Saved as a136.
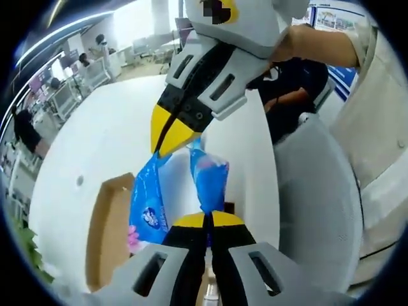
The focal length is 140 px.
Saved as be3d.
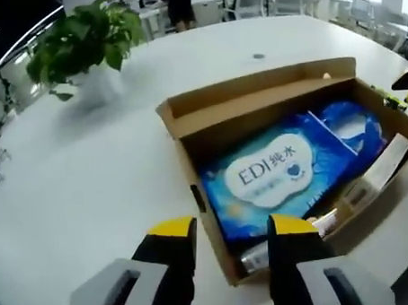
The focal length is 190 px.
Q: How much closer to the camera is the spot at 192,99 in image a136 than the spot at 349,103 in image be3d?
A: 4 inches
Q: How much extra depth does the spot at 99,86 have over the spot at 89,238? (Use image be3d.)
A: 8 inches
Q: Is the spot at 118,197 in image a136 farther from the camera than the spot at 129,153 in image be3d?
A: no
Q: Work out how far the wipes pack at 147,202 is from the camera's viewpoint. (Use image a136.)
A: 4 inches
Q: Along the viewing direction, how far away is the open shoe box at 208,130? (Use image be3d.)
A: 8 inches
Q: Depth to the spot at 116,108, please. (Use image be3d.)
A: 18 inches
